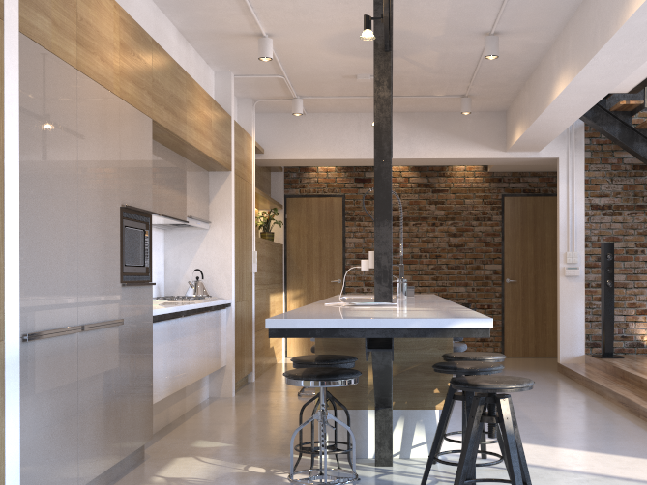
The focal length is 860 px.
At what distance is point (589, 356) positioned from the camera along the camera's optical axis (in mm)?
8989

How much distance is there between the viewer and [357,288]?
1118cm

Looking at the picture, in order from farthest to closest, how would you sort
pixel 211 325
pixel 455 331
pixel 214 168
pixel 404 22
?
1. pixel 214 168
2. pixel 211 325
3. pixel 404 22
4. pixel 455 331

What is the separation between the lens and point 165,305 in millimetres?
5820

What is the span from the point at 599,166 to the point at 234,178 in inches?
161

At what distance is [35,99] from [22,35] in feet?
0.81

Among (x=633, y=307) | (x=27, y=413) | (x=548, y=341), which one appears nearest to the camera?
(x=27, y=413)

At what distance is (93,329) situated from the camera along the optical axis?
161 inches

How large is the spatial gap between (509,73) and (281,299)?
15.0 feet

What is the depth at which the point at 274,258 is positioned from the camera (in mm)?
10302

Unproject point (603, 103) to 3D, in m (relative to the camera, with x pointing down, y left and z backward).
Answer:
(-1.43, -2.89, -8.75)

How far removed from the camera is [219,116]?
710 centimetres

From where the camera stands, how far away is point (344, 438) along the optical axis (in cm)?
495

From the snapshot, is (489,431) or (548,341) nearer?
(489,431)

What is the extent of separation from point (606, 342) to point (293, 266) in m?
4.22

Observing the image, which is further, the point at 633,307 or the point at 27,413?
the point at 633,307

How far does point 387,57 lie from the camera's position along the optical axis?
481cm

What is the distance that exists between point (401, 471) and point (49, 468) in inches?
74.1

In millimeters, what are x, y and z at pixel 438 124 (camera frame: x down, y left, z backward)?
(-1300, -1267, -9421)

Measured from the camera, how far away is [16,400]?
10.7 ft

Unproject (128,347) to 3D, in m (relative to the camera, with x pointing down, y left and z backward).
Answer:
(0.56, 1.04, -4.61)

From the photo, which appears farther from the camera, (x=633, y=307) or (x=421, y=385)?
(x=633, y=307)

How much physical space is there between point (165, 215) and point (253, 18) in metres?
1.51
